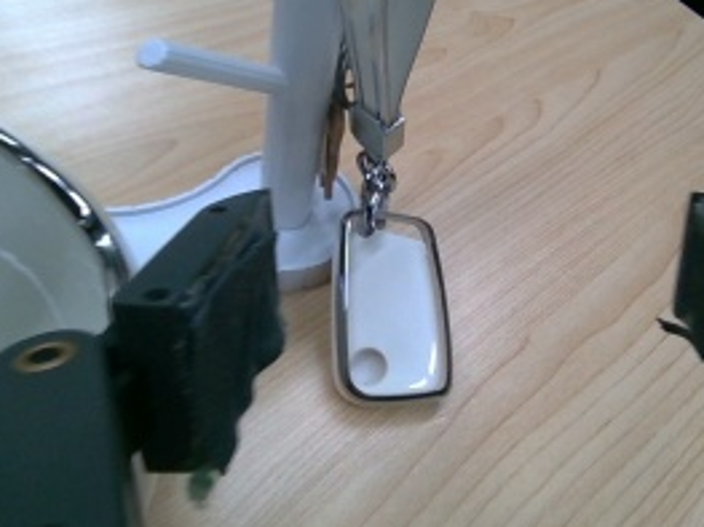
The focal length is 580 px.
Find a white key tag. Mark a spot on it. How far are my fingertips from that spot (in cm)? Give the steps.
Where the fingertips would meet: pixel (469, 258), depth ≈ 11.4 cm
White key tag: pixel (389, 306), depth ≈ 20.3 cm
Forward = object depth - fingertip depth = 20.3 - 11.4 = 8.9 cm
Right of the fingertips ≈ -2.0 cm
Down from the fingertips ≈ 2.3 cm
Straight-line distance = sqrt(forward^2 + right^2 + down^2) = sqrt(8.9^2 + (-2.0)^2 + 2.3^2) = 9.4 cm
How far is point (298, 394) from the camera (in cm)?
19.6
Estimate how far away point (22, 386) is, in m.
0.062
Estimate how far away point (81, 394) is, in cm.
6.1
